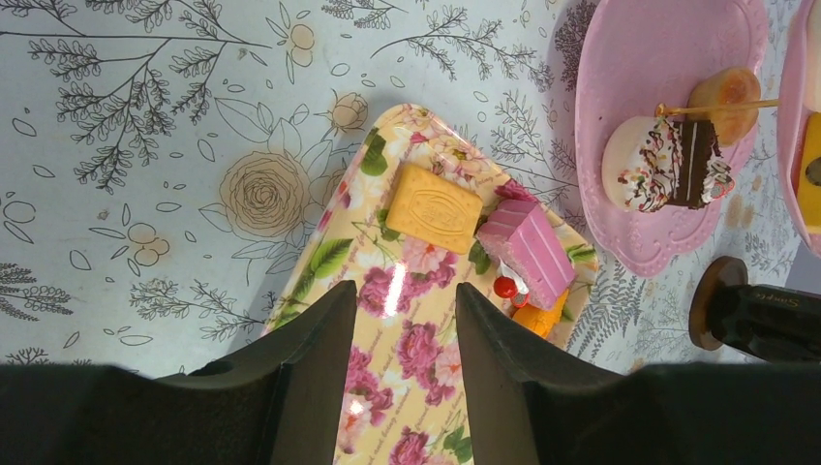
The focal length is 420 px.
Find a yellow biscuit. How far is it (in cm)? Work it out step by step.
Location: (435, 212)
Edges: (424, 239), (446, 180)
Span in pixels = sqrt((446 - 424)**2 + (239 - 180)**2) = 63 px
Physical span ~ 3.4 cm
Distance from the camera = focal length * physical span / span in pixels = 420 * 3.4 / 63 = 22.7 cm
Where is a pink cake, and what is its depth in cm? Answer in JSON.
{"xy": [517, 237], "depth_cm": 23.4}
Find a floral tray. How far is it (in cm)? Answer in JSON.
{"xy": [403, 420], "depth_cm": 25.0}
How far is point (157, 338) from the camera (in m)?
0.175
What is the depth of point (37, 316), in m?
0.153
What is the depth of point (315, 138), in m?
0.194
